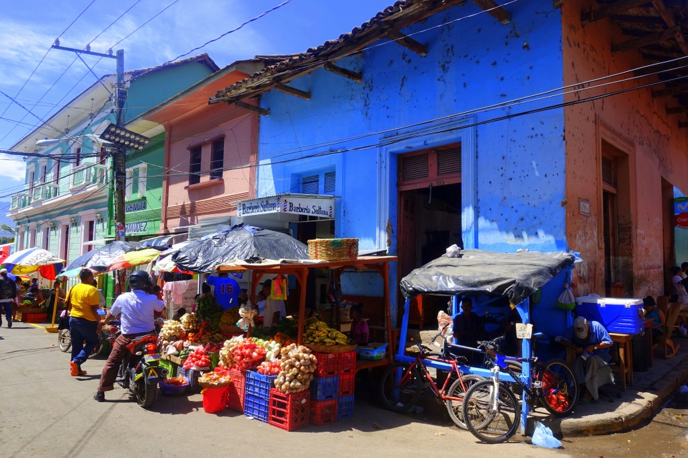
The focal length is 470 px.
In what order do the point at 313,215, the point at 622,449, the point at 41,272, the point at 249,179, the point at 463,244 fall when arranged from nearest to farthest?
the point at 622,449
the point at 463,244
the point at 313,215
the point at 249,179
the point at 41,272

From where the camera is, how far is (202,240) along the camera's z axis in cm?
887

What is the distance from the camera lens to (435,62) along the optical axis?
9.60 m

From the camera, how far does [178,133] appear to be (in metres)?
16.9

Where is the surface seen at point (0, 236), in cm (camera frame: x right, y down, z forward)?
(-4052, 91, 5562)

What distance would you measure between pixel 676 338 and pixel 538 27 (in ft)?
29.1

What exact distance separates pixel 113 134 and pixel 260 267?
1048 centimetres

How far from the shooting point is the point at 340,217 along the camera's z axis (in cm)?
1105

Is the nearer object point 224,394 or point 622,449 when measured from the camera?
point 622,449

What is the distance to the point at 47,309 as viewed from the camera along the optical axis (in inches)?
722

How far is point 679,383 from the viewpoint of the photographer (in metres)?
8.23

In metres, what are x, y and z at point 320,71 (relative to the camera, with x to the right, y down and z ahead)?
(-0.59, -4.00, 11.97)

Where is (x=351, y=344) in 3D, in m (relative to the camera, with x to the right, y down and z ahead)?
(0.11, 1.73, 7.09)

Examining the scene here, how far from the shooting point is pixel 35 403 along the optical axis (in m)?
6.66

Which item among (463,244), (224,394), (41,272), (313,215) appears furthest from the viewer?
(41,272)

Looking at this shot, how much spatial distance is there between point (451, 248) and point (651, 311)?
15.6 feet

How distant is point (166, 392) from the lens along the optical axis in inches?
289

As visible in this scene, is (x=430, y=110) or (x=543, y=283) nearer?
(x=543, y=283)

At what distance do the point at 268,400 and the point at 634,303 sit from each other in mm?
5607

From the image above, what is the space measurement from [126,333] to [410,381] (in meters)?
4.34

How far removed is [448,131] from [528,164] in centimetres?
176

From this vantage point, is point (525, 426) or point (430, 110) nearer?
point (525, 426)

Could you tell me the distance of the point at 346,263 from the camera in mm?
7266
